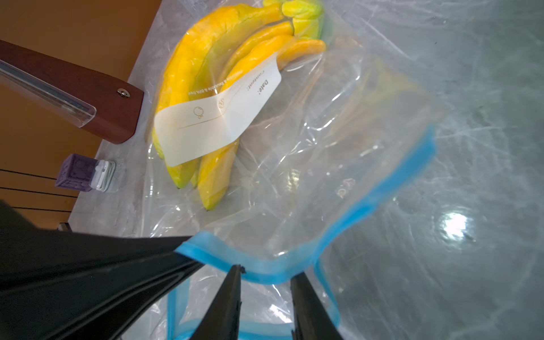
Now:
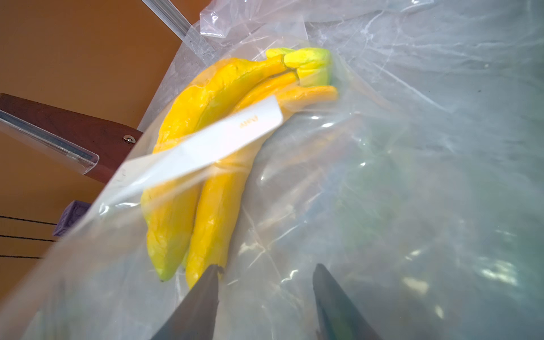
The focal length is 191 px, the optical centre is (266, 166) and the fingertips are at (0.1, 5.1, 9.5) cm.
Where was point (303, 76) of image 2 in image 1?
[298, 25]
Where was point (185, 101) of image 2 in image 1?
[189, 43]
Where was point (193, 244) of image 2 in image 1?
[203, 166]
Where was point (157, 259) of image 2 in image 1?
[174, 170]
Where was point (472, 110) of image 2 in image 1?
[428, 58]
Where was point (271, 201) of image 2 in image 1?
[270, 139]
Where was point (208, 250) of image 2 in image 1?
[216, 171]
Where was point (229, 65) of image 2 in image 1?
[231, 9]
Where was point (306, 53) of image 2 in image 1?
[301, 3]
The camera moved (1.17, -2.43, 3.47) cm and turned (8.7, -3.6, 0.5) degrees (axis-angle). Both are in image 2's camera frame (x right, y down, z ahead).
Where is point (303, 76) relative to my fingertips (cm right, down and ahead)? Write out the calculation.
Match in image 1: (298, 25)
Lens distortion: small, but non-square pixels can throw off triangulation
Depth by eye ~ 16.4 cm
Right of the camera ~ 3.2 cm
Down from the camera ~ -7.2 cm
Offset = (right, down, depth) - fingertips = (3.2, -7.2, 16.4) - (0.1, 5.1, 9.5) = (3.1, -12.3, 6.9) cm
Between the fingers? no
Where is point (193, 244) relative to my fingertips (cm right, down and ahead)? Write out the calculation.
Match in image 1: (203, 166)
Lens distortion: small, but non-square pixels can throw off triangulation
Depth by eye ~ 14.4 cm
Right of the camera ~ -5.5 cm
Down from the camera ~ 5.5 cm
Offset = (right, down, depth) - fingertips = (-5.5, 5.5, 14.4) - (0.1, 5.1, 9.5) = (-5.6, 0.4, 4.9) cm
Between the fingers? no
